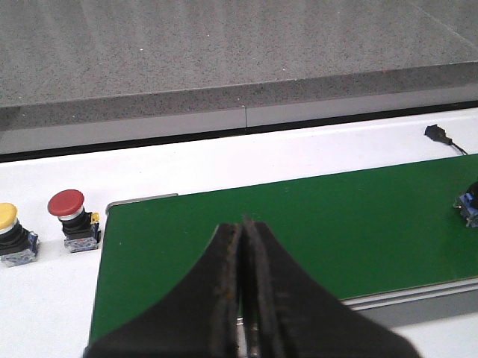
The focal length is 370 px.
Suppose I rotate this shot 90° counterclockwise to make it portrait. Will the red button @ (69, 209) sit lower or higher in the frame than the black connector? lower
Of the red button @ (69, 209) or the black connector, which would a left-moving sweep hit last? the red button
